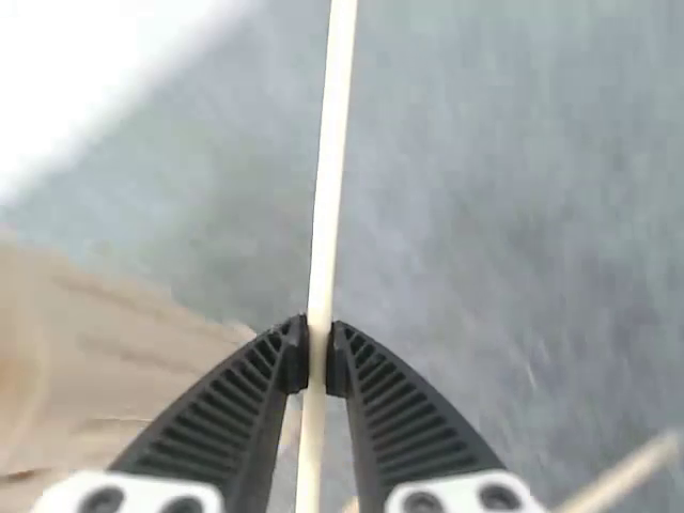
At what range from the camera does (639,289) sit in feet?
0.693

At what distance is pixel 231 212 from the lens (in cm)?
30.5

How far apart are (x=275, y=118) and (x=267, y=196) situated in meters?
0.054

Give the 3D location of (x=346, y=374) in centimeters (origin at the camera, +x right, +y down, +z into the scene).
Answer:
(-0.1, 2.9, 11.7)

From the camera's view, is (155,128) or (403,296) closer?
(403,296)

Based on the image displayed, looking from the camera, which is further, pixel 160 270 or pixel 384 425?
pixel 160 270

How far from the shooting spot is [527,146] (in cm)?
24.6

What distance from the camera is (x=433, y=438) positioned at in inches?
3.58

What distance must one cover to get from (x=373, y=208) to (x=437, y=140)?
51 mm

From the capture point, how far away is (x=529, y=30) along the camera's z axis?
26.3 cm

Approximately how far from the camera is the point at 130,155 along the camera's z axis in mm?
353

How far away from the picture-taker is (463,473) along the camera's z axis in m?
0.083

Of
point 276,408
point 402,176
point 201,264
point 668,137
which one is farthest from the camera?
point 201,264

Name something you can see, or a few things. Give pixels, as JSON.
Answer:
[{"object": "wooden chopstick", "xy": [332, 160]}]

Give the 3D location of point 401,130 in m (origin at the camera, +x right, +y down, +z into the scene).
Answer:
(0.028, -0.072, 0.276)

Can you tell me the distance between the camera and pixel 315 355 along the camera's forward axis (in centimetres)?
13.4

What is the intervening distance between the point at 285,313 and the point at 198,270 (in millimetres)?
70

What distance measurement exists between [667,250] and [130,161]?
13.26 inches
